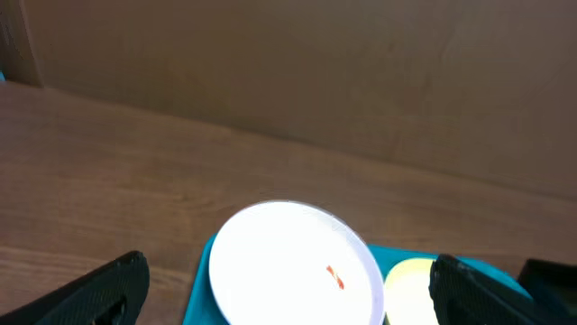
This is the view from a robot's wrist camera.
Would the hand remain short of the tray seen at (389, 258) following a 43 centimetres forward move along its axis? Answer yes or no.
no
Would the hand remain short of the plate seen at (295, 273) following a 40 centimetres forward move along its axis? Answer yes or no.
no
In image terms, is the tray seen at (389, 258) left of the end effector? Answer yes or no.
no
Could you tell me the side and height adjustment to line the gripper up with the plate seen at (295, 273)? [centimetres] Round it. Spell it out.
right: one centimetre, then down: eighteen centimetres
